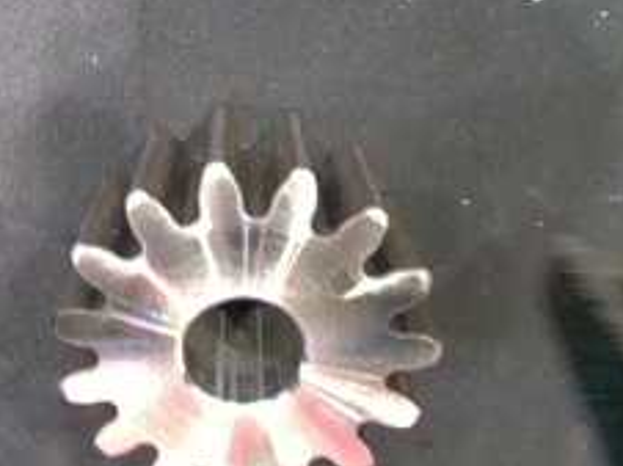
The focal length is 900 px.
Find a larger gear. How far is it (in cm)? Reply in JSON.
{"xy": [252, 288], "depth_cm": 10.7}
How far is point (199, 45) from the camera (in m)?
0.13
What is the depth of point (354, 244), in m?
0.10
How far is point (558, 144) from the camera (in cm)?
13.1
